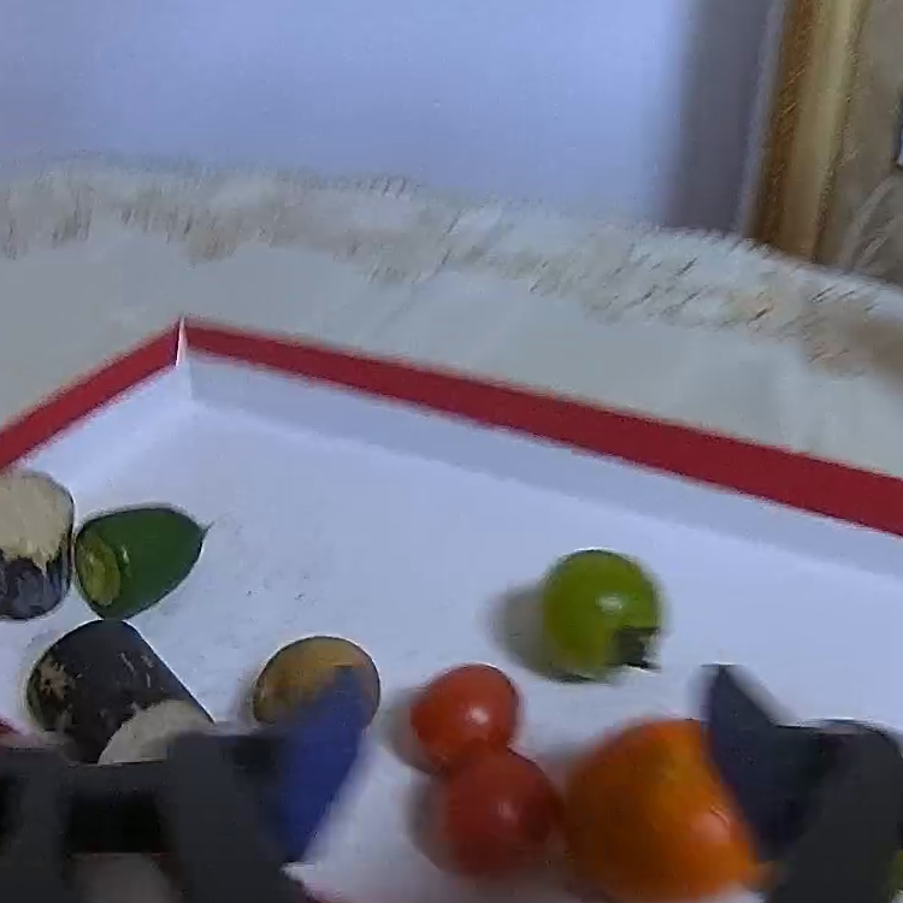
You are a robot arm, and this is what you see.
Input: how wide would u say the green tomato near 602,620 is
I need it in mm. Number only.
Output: 31
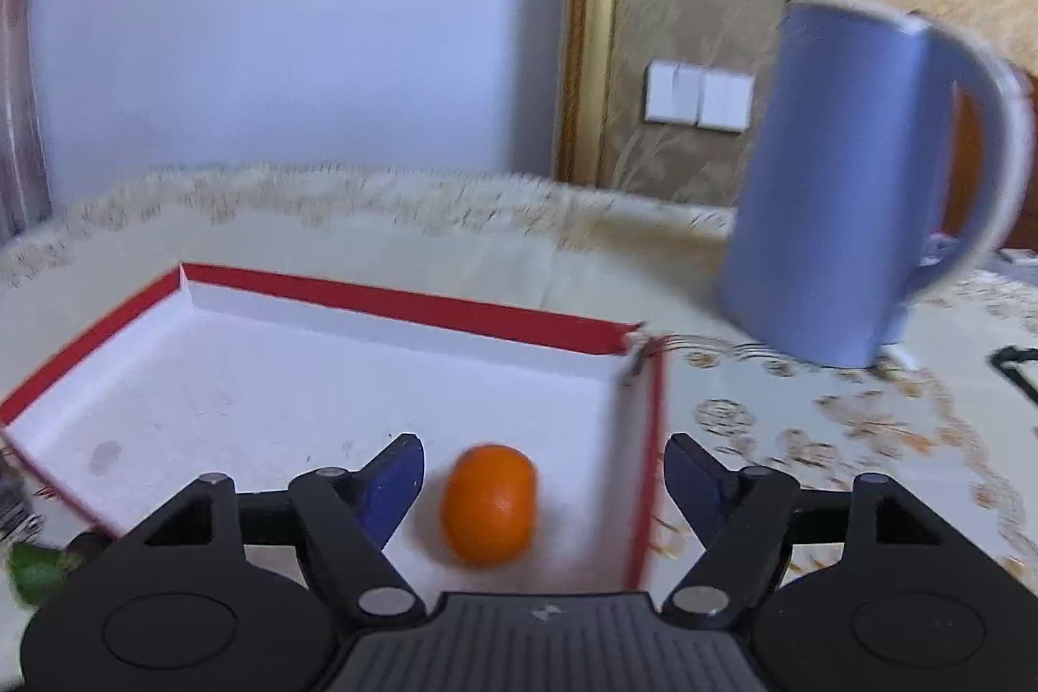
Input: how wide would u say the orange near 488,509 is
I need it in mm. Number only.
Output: 34
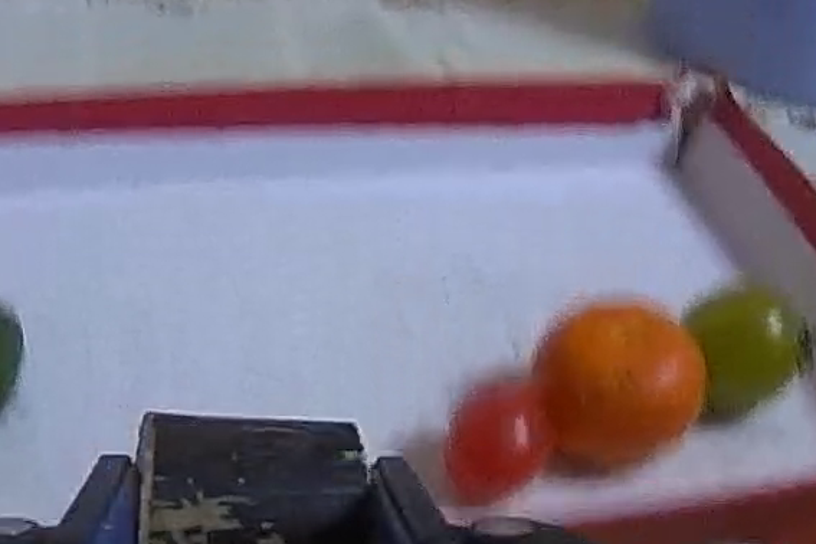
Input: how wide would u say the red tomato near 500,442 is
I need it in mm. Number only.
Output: 25
